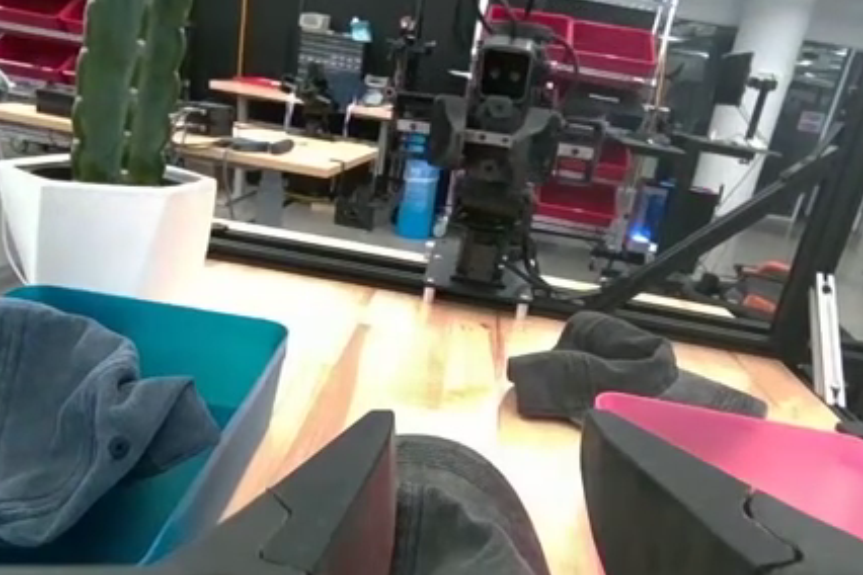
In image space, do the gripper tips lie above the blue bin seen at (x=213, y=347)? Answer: no
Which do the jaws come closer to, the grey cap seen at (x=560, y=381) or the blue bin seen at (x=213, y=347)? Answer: blue bin
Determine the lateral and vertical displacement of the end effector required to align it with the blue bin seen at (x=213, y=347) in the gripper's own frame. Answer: left: 0.162 m, down: 0.109 m
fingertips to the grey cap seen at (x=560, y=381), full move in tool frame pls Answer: right: 0.092 m, down: 0.167 m, forward: 0.393 m
